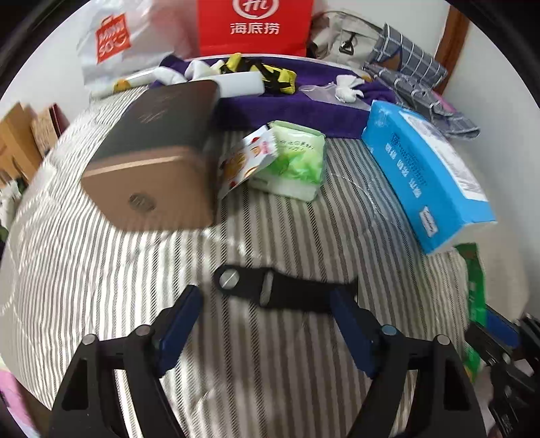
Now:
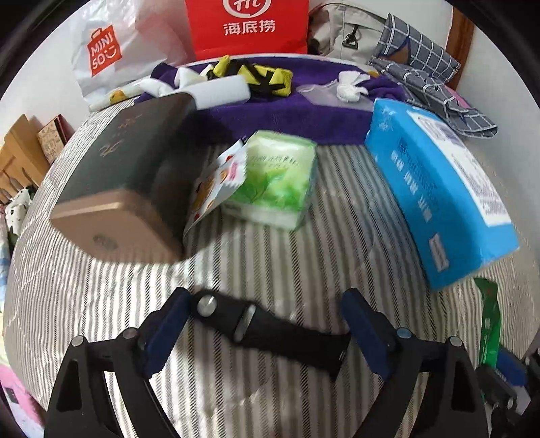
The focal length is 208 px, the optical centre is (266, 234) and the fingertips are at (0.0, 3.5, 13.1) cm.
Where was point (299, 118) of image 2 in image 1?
[308, 112]
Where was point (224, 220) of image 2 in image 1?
[249, 193]
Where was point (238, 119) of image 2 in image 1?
[255, 109]
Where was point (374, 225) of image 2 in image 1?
[374, 202]
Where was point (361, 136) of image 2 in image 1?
[358, 131]
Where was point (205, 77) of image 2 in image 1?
[217, 71]
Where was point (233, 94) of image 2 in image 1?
[250, 87]
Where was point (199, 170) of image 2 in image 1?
[221, 151]
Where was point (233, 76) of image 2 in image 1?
[248, 71]
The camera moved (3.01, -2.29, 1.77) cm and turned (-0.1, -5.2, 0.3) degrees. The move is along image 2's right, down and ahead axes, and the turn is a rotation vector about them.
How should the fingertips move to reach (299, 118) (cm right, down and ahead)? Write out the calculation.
In image 1: (308, 112)
Lens distortion: too large to triangulate
Depth ≈ 15.7 cm
Right of the camera ≈ 2.8 cm
Down from the camera ≈ -10.0 cm
From the fingertips = (right, down, depth) − fingertips = (2.8, -10.0, 15.7) − (0.0, 3.5, 13.1) = (2.8, -13.5, 2.6) cm
If I closed now, would that point be between the fingertips? no
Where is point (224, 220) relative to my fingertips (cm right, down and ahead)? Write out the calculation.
In image 1: (249, 193)
Lens distortion: small
Without the rotation = (249, 193) rotated by (0.1, 5.2, -0.3) degrees = (268, 193)
Shift in x = 268 − 224 = 44 px
Pixels from centre = 268 − 266 = 2 px
Depth = (focal length × move right − pixels from centre × move ahead) ÷ shift = (208 × 3.01 − 2 × 1.77) ÷ 44 = (626.08 − 3.54) ÷ 44 = 622.54 ÷ 44 = 14.1 cm
Right of the camera = (x − centre x) × depth ÷ focal length = (224 − 266) × 14.1 ÷ 208 = -2.8 cm
Down from the camera = (y − centre y) × depth ÷ focal length = (220 − 234) × 14.1 ÷ 208 = -0.9 cm
From the fingertips = (right, down, depth) − fingertips = (-2.8, -0.9, 14.1) − (0.0, 3.5, 13.1) = (-2.8, -4.4, 1.0) cm
If I closed now, would that point be between the fingertips? no
